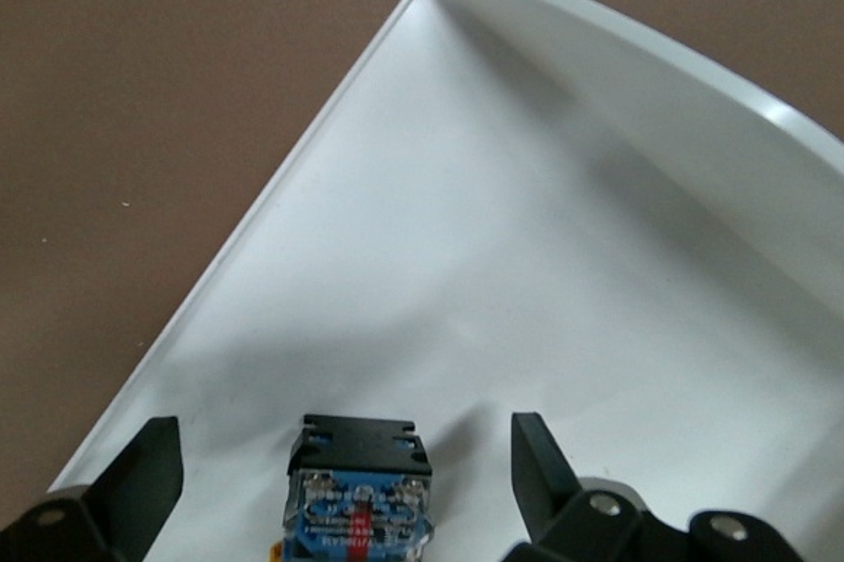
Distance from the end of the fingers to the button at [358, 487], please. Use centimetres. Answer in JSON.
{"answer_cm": 2.6}
